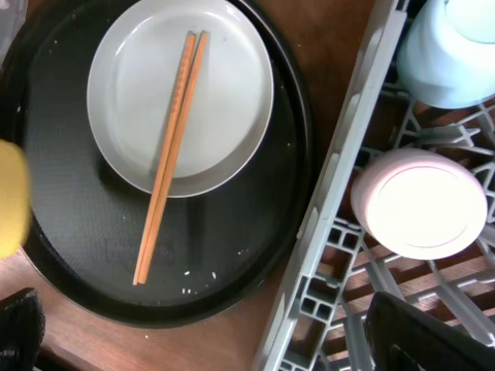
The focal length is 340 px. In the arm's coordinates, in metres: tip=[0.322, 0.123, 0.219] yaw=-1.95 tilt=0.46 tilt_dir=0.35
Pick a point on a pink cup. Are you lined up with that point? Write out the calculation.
Pink cup: at (409, 210)
Where the gripper would land: (279, 203)
Gap right in the image ≈ 0.080 m
Gap up in the image ≈ 0.013 m (measured parallel to the ground, though from here the point appears below the landing spot)
Image right, in the arm's axes = (cos(yaw), sin(yaw)) = (cos(-1.95), sin(-1.95)) = (-0.370, -0.929)
Image up, in the arm's axes = (-sin(yaw), cos(yaw)) = (0.929, -0.370)
Move = gap right × image right + gap up × image up = 0.080 × (-0.370, -0.929) + 0.013 × (0.929, -0.370) = (-0.018, -0.079) m
Goal = tip + move = (0.322, 0.123) + (-0.018, -0.079) = (0.304, 0.044) m
Distance to move = √((-0.018)² + (-0.079)²) = 0.081 m
Lined up (within 0.02 m)? 0.081 ≥ 0.02, so no
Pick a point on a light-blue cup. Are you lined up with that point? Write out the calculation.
Light-blue cup: at (470, 41)
Where the gripper would land: (279, 203)
Gap right in the image ≈ 0.102 m
Gap up in the image ≈ 0.100 m
Image right, in the arm's axes = (cos(yaw), sin(yaw)) = (cos(-1.95), sin(-1.95)) = (-0.370, -0.929)
Image up, in the arm's axes = (-sin(yaw), cos(yaw)) = (0.929, -0.370)
Move = gap right × image right + gap up × image up = 0.102 × (-0.370, -0.929) + 0.100 × (0.929, -0.370) = (0.055, -0.132) m
Goal = tip + move = (0.322, 0.123) + (0.055, -0.132) = (0.377, -0.009) m
Distance to move = √(0.055² + (-0.132)²) = 0.143 m
Lined up (within 0.02 m)? 0.143 ≥ 0.02, so no
